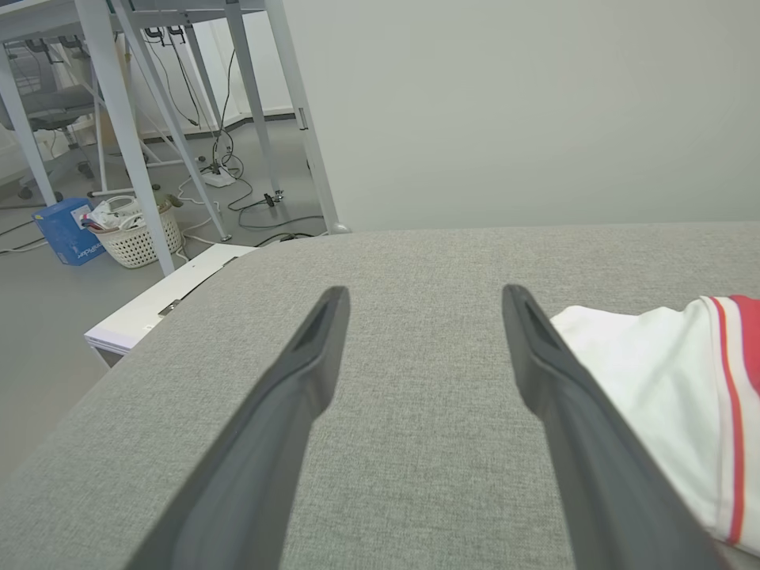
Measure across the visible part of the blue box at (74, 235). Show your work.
Real span: about 20.6 cm
Opposite edges: (58, 203), (86, 260)
Span in the image = sqrt((86 - 58)^2 + (260 - 203)^2) = 64 px
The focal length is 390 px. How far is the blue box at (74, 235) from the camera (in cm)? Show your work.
Distance = focal length * real span / span in the image = 390 * 20.6 / 64 = 125.5 cm
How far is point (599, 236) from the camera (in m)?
0.36
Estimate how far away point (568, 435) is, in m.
0.07
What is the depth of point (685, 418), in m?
0.19
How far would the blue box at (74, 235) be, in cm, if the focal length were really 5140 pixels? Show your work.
Distance = focal length * real span / span in the image = 5140 * 20.6 / 64 = 1654.4 cm
